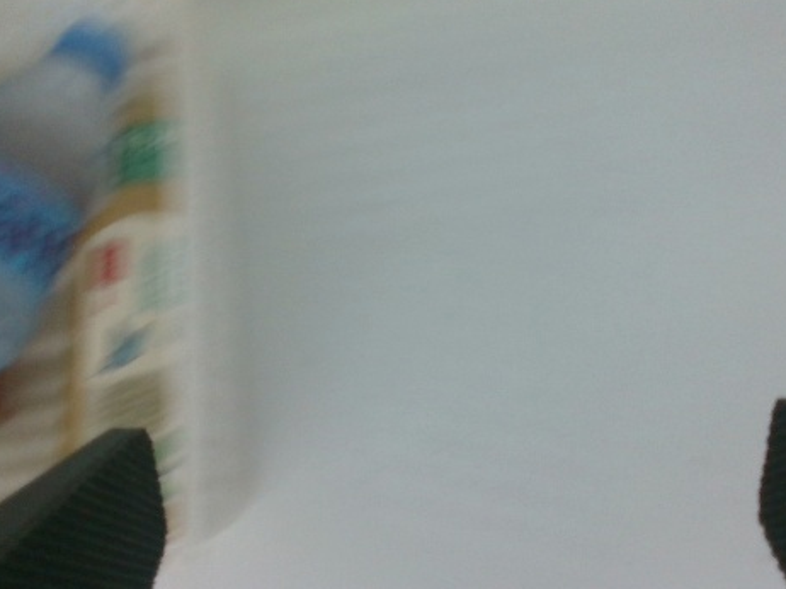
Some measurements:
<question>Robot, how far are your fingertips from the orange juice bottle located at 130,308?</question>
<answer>approx. 26.3 cm</answer>
